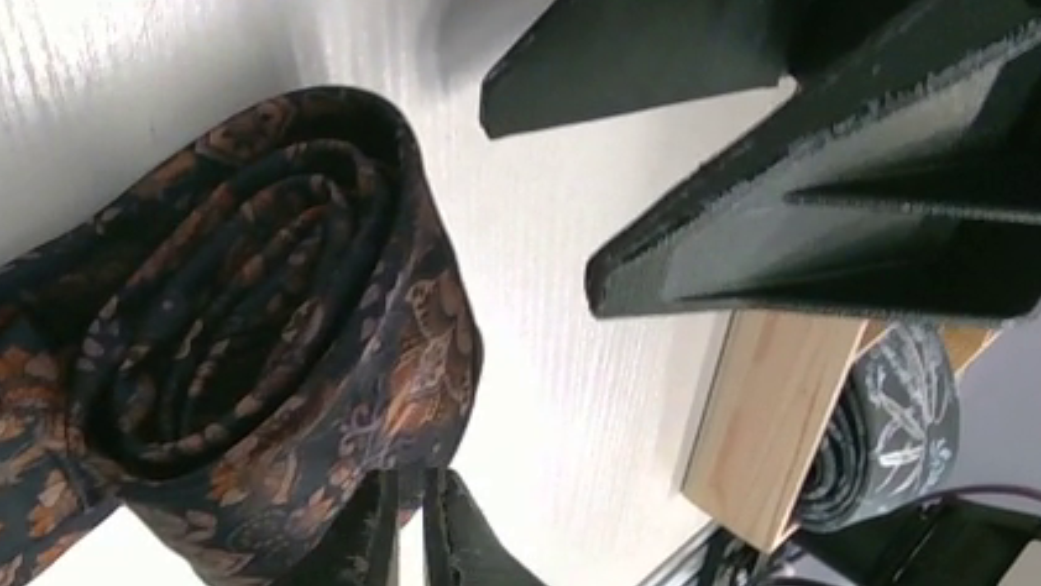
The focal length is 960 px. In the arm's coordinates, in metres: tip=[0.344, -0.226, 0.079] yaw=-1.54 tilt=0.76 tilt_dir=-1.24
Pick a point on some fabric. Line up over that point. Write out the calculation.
Fabric: pixel (248, 342)
Spot straight below the gripper: (337, 431)
Offset right in the image ≈ -0.002 m
Offset up in the image ≈ 0.007 m
Image right, in the arm's axes = (cos(yaw), sin(yaw)) = (cos(-1.54), sin(-1.54)) = (0.031, -1.000)
Image up, in the arm's axes = (-sin(yaw), cos(yaw)) = (1.000, 0.031)
Move = offset right × image right + offset up × image up = -0.002 × (0.031, -1.000) + 0.007 × (1.000, 0.031) = (0.007, 0.002) m
Goal = tip + move = (0.344, -0.226) + (0.007, 0.002) = (0.351, -0.224) m
Distance to move = √(0.007² + 0.002²) = 0.007 m
Lined up before moving (within 0.02 m)? 0.007 < 0.02, so yes
